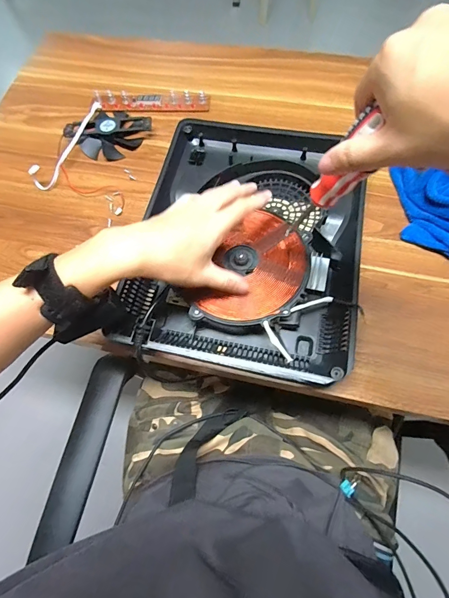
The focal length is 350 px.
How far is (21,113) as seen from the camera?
0.61 m

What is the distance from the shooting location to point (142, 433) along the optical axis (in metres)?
0.57

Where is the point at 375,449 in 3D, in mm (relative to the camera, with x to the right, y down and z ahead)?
(222, 221, 511)

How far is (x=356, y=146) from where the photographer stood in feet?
0.70

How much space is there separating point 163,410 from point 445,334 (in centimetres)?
41.3

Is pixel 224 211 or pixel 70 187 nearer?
pixel 224 211

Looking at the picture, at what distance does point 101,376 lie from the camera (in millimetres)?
513

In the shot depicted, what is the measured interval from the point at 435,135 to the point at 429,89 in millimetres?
21

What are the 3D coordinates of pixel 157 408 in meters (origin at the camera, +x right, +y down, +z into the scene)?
(-0.108, 0.176, 0.562)

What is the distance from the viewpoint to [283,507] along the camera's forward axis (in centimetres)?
42.3

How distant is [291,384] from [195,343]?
12.4 centimetres

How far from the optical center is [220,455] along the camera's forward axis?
517 millimetres

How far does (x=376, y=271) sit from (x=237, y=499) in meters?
0.34

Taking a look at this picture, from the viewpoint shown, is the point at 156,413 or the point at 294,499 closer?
the point at 294,499

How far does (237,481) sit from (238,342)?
0.19 m

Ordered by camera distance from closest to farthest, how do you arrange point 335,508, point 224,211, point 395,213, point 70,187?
point 224,211, point 335,508, point 395,213, point 70,187

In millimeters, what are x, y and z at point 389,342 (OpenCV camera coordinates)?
(200, 53, 424)

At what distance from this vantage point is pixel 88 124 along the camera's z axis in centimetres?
57.2

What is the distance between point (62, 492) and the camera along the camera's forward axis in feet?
1.51

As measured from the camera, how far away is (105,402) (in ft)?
1.65

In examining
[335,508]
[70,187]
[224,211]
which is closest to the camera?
[224,211]

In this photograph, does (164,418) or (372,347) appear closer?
(372,347)

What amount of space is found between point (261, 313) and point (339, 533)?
301 mm
